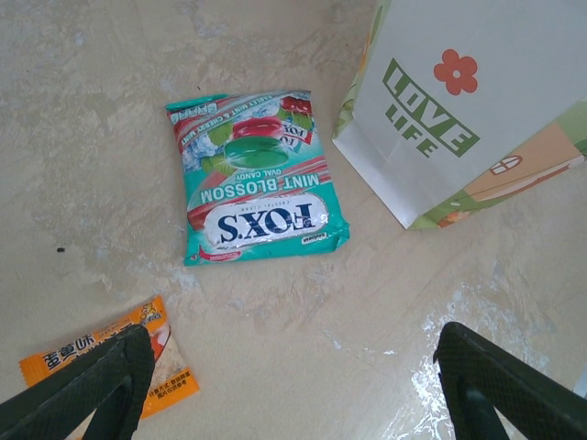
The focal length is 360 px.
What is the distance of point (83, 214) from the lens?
294mm

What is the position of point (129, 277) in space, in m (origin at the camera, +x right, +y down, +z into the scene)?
(-0.128, 0.048, 0.285)

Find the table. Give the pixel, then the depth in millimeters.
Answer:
(92, 137), 314 millimeters

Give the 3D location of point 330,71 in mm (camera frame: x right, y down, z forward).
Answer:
(42, -151, 367)

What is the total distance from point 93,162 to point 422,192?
278 millimetres

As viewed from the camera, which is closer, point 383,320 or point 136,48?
point 383,320

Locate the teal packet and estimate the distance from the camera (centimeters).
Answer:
(260,188), 28.1 centimeters

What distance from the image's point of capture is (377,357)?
11.44 inches

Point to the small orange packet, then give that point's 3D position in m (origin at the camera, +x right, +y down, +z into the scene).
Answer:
(170, 392), at (-0.085, 0.124, 0.252)

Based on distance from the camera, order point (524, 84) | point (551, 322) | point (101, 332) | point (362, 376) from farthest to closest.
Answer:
point (551, 322)
point (362, 376)
point (101, 332)
point (524, 84)

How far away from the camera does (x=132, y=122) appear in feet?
1.061

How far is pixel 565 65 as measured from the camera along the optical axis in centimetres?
15.3

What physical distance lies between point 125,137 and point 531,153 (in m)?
0.310

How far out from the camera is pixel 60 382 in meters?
0.065

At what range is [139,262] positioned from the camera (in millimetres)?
289

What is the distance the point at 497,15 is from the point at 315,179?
0.165 metres

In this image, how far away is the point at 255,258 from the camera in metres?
0.289

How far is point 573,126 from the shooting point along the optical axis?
17.6 centimetres

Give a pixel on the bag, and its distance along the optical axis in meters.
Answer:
(477,101), 0.194 meters

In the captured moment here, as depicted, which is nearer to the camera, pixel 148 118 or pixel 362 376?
pixel 362 376

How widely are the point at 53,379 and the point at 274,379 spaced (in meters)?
0.233
